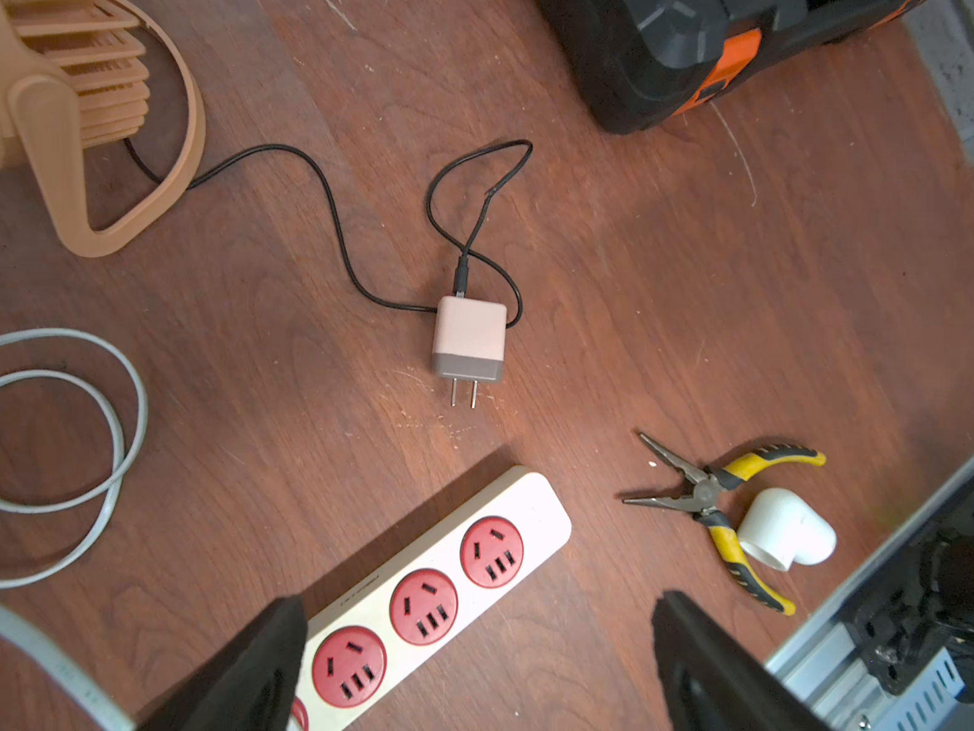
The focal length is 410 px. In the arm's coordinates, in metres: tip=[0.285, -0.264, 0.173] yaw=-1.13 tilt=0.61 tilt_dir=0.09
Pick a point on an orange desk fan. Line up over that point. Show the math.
Orange desk fan: pixel (22, 69)
Spot straight below the gripper: (421, 487)
Gap right in the picture ≈ -0.147 m
Gap up in the picture ≈ 0.155 m
Picture right, in the arm's axes = (cos(yaw), sin(yaw)) = (cos(-1.13), sin(-1.13)) = (0.427, -0.904)
Picture up, in the arm's axes = (-sin(yaw), cos(yaw)) = (0.904, 0.427)
Move = gap right × picture right + gap up × picture up = -0.147 × (0.427, -0.904) + 0.155 × (0.904, 0.427) = (0.077, 0.199) m
Target = tip + move = (0.285, -0.264) + (0.077, 0.199) = (0.362, -0.065) m
Length of the move = √(0.077² + 0.199²) = 0.213 m
Already lined up (within 0.02 m)? 0.213 ≥ 0.02, so no
